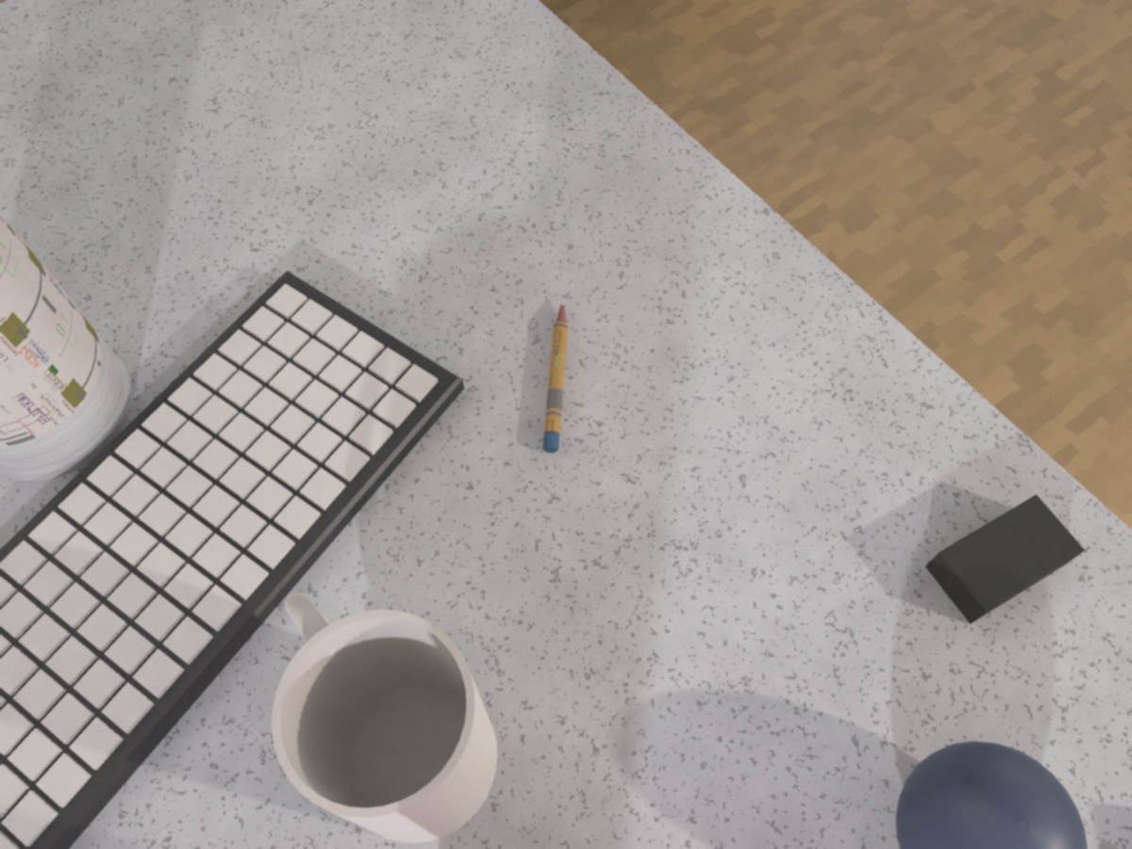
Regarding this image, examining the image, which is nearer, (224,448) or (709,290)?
(224,448)

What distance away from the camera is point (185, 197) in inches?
23.43

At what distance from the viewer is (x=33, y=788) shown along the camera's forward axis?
41.9 cm

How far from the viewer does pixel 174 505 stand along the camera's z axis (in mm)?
478

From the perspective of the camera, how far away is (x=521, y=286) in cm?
56.1

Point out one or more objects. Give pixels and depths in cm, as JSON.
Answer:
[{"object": "pen", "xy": [556, 382], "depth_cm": 52.0}]

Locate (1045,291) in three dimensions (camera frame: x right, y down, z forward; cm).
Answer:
(72.5, -20.0, 143.2)

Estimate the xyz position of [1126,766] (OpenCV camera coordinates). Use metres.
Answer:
(0.256, 0.156, 0.433)

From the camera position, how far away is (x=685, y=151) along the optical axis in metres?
0.61

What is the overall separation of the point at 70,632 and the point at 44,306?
0.507ft

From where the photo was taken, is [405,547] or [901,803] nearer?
[901,803]

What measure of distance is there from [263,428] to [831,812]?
337 mm

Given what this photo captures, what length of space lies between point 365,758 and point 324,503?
12.6 centimetres

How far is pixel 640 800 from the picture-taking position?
42.8 centimetres

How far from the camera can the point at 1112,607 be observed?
0.47 meters

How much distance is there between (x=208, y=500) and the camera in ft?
1.57

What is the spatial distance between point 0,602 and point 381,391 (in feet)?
0.68

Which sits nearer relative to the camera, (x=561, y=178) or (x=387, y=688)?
(x=387, y=688)
